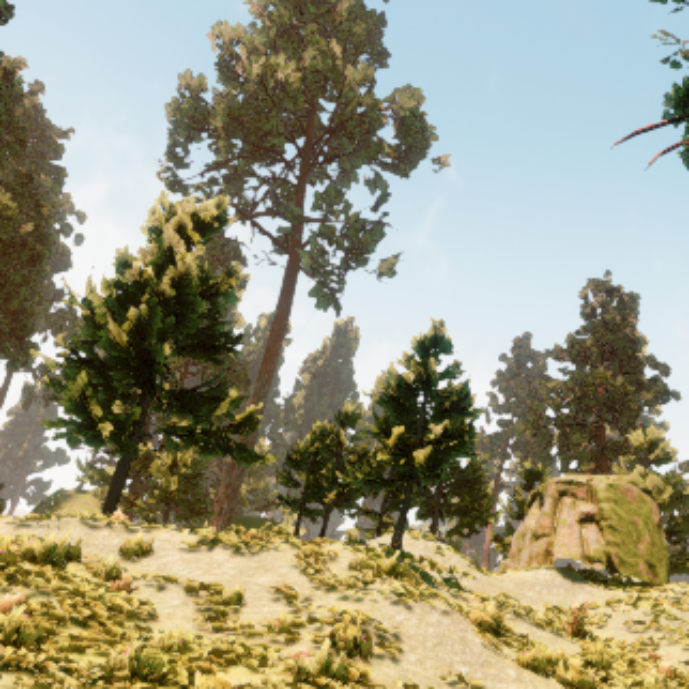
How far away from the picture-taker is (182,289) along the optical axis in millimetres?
18558

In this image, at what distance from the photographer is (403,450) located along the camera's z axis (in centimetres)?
1598

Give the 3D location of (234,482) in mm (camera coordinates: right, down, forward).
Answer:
(-7766, 10150, 49598)

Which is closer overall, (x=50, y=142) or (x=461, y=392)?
(x=461, y=392)

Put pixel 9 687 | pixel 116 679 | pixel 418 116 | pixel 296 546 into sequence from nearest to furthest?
1. pixel 9 687
2. pixel 116 679
3. pixel 296 546
4. pixel 418 116

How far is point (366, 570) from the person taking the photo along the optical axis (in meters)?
13.6

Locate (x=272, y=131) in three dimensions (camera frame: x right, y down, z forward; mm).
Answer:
(-5459, -16815, 56558)

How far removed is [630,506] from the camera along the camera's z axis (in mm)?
23221

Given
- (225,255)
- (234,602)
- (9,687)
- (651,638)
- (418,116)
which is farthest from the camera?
(225,255)

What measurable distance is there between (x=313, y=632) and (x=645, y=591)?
564 inches

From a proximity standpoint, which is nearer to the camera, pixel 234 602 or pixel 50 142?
pixel 234 602

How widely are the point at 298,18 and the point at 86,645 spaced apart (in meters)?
61.4

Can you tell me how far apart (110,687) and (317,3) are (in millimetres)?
61647

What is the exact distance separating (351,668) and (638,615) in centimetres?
1082

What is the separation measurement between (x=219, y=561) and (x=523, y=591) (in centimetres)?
1093

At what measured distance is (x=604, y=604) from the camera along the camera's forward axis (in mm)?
19343

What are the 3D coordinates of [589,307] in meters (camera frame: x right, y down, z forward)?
(19.38, -2.78, 52.75)

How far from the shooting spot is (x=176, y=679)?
8.49 meters

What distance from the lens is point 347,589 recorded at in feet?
41.3

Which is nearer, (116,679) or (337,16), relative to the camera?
(116,679)

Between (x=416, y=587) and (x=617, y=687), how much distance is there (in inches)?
158

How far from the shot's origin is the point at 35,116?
68.2m

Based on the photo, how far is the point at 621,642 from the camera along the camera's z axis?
1547cm
